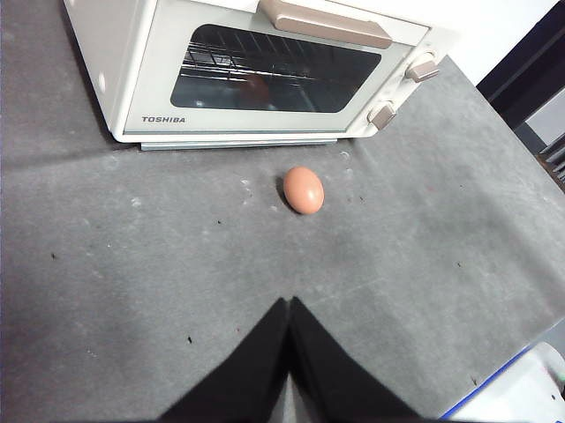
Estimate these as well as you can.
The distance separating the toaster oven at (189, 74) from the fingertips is 27.9 cm.
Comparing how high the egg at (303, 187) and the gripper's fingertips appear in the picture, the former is higher.
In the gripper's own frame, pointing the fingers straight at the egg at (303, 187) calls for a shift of 1.5 cm to the right and 6.1 cm down.
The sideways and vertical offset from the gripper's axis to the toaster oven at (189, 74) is 8.6 cm to the left and 6.1 cm up.
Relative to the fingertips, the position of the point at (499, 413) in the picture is lower.
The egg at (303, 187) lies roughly 33.4 cm from the fingertips.
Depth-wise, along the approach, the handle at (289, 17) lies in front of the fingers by 22.7 cm.
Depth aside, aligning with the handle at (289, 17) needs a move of 0.1 cm to the left and 10.2 cm up.
